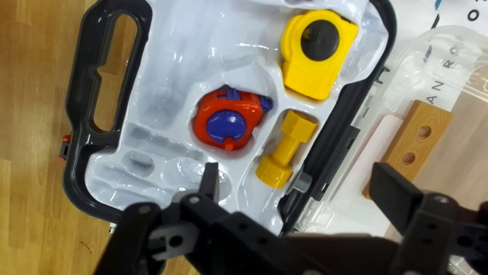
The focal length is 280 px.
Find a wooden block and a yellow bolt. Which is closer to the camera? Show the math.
Wooden block: pixel (427, 119), depth ≈ 26.9 cm
Yellow bolt: pixel (273, 171), depth ≈ 23.6 cm
Comparison: 23.6 < 26.9
Closer to the camera: yellow bolt
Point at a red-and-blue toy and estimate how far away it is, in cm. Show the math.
Pixel: (233, 109)
Edges: (198, 110), (256, 126)
Apparent span = √((256 − 198)² + (126 − 110)²) = 60 px
Real span ≈ 5.1 cm
Depth = focal length × real span ÷ apparent span = 280 × 5.1 ÷ 60 = 23.8 cm
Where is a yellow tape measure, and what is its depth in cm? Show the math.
Pixel: (319, 33)
Edges: (282, 36), (342, 64)
Apparent span = √((342 − 282)² + (64 − 36)²) = 66 px
Real span ≈ 5.0 cm
Depth = focal length × real span ÷ apparent span = 280 × 5.0 ÷ 66 = 21.2 cm
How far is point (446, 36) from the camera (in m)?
0.246
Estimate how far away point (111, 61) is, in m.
0.372
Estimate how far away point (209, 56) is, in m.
0.247
